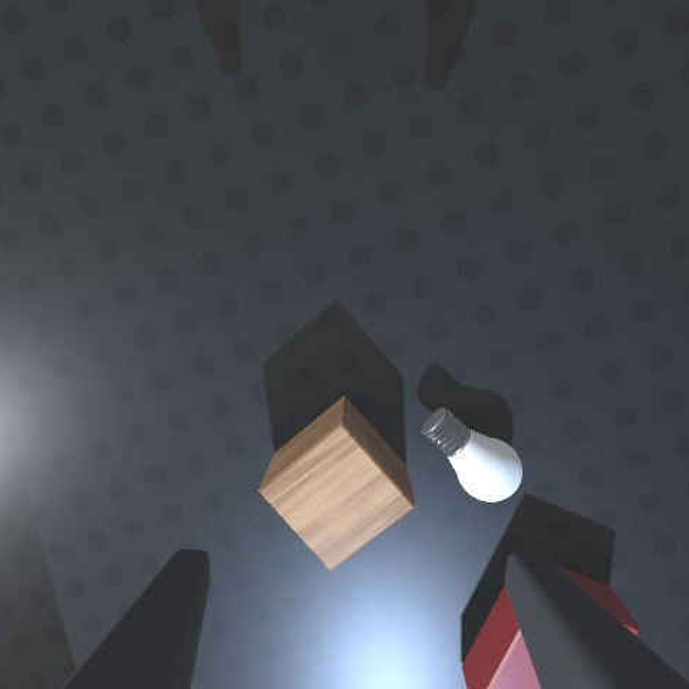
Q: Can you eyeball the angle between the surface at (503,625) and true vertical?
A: 0 degrees
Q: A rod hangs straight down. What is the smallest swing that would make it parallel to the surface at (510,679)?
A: 90 degrees
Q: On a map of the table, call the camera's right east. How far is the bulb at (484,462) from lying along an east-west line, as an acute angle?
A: 42 degrees
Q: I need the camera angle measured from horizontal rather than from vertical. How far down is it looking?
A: 81 degrees
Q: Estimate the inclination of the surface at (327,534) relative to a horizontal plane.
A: 0 degrees
